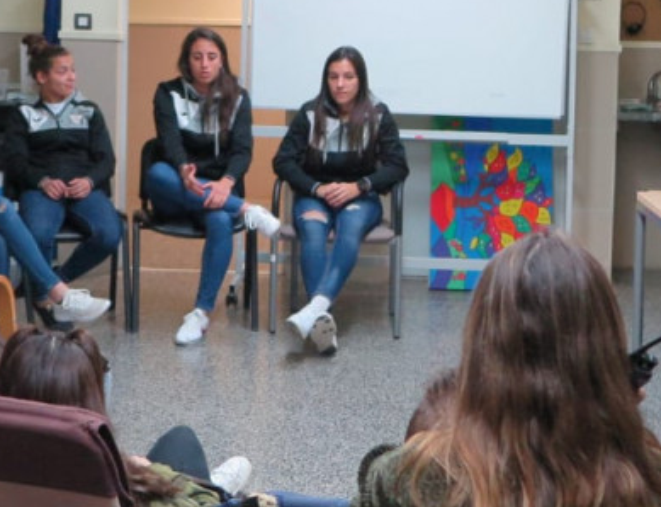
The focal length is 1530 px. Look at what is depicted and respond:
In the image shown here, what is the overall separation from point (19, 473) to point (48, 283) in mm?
3634

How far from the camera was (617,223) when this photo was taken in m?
7.88

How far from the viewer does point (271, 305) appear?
6.23 meters

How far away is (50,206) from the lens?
608 cm

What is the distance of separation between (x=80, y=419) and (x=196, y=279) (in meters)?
5.16

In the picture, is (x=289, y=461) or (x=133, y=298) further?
(x=133, y=298)

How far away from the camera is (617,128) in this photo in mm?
7659

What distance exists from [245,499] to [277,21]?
5021 mm

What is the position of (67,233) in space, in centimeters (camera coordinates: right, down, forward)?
(-105, -8, 608)

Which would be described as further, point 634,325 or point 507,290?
point 634,325

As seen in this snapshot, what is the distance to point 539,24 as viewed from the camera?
6.86m

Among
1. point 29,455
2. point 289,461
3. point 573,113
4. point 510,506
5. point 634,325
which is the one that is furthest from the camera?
point 573,113

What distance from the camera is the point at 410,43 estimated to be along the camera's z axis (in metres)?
6.93

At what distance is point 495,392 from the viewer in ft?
6.19

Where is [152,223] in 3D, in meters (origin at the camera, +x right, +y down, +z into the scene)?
(-0.73, -0.12, 6.24)

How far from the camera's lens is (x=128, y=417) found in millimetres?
4963

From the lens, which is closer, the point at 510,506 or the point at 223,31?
the point at 510,506

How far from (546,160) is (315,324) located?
194cm

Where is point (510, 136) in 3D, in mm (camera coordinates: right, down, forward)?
(816, -527, 6934)

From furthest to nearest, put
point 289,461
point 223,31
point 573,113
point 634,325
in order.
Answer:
point 223,31
point 573,113
point 634,325
point 289,461

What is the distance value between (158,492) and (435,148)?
5.02 meters

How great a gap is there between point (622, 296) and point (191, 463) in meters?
4.33

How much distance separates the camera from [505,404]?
1.88 meters
